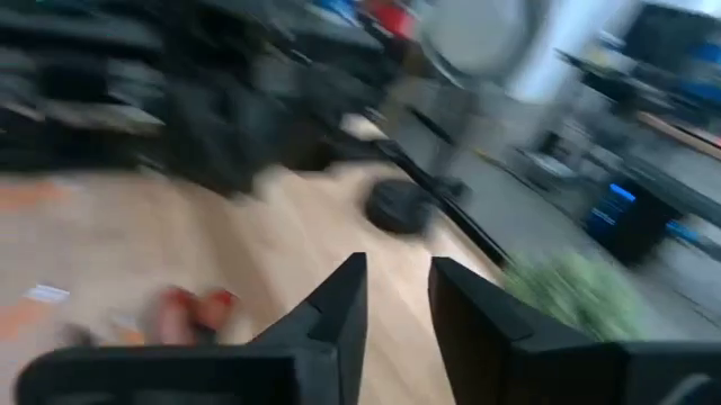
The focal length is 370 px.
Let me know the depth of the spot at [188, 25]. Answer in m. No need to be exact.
I'd say 0.28 m.

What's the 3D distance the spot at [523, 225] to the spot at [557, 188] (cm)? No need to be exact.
The distance is about 86 cm.

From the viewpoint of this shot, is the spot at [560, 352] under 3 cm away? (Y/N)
N

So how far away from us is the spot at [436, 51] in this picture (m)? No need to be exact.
It's 0.40 m away.

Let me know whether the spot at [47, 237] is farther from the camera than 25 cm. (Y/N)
Y

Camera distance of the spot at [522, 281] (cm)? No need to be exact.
35 cm.

